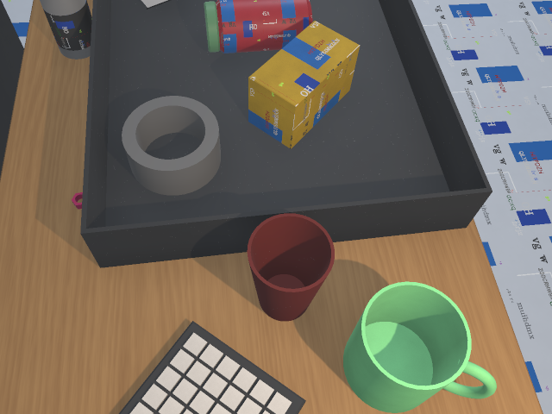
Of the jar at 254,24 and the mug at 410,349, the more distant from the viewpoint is the jar.
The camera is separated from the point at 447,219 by 563 mm.
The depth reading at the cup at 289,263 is 527 mm.
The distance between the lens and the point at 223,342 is 496 mm.
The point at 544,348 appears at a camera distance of 1310 mm.
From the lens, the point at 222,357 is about 487 mm away.
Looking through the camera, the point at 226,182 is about 602 mm away.
